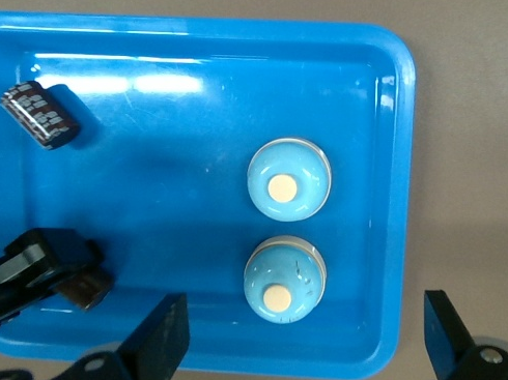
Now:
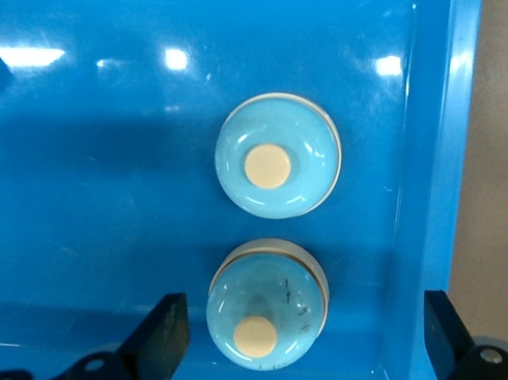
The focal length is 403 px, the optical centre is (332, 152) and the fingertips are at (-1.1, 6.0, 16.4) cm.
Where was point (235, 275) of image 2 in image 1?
[262, 260]
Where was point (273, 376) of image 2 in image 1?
[289, 330]
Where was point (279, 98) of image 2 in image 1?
[288, 142]
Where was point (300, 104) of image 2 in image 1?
[302, 145]
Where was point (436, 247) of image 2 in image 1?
[394, 239]
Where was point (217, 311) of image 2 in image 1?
[251, 282]
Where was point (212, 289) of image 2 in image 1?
[246, 269]
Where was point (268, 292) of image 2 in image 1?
[284, 270]
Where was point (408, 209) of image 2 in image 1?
[377, 213]
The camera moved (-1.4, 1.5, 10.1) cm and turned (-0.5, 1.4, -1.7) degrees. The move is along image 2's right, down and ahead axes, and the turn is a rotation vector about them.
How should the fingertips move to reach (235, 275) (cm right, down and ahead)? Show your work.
In image 1: (262, 260)
Lens distortion: small
With the camera's turn undone = (262, 260) rotated by (0.5, -1.4, 1.7) degrees = (249, 254)
Shift in y = 254 - 275 = -21 px
Pixels from centre = 254 - 152 = 102 px
Depth = (focal length × move down - pixels from centre × move ahead) / shift = (403 × 1.5 - 102 × 10.1) / (-21) = (604.5 - 1030.2) / (-21) = -425.7 / (-21) = 20.3 cm
Right of the camera = (x - centre x) × depth / focal length = (235 - 332) × 20.3 / 403 = -4.9 cm
Down from the camera = (y - centre y) × depth / focal length = (275 - 152) × 20.3 / 403 = 6.2 cm
From the fingertips = (right, down, depth) - fingertips = (-4.9, 6.2, 20.3) - (-1.1, 6.0, 16.4) = (-3.8, 0.2, 3.9) cm
Between the fingers? no
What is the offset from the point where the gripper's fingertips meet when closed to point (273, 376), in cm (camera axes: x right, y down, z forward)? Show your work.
In image 1: (289, 330)
Lens distortion: small
With the camera's turn undone = (289, 330) rotated by (0.5, -1.4, 1.7) degrees = (274, 325)
Shift in y = 325 - 376 = -51 px
Pixels from centre = 325 - 152 = 173 px
Depth = (focal length × move down - pixels from centre × move ahead) / shift = (403 × 1.5 - 173 × 10.1) / (-51) = (604.5 - 1747.3) / (-51) = -1142.8 / (-51) = 22.4 cm
Right of the camera = (x - centre x) × depth / focal length = (273 - 332) × 22.4 / 403 = -3.3 cm
Down from the camera = (y - centre y) × depth / focal length = (376 - 152) × 22.4 / 403 = 12.5 cm
From the fingertips = (right, down, depth) - fingertips = (-3.3, 12.5, 22.4) - (-1.1, 6.0, 16.4) = (-2.2, 6.5, 6.0) cm
Between the fingers? no
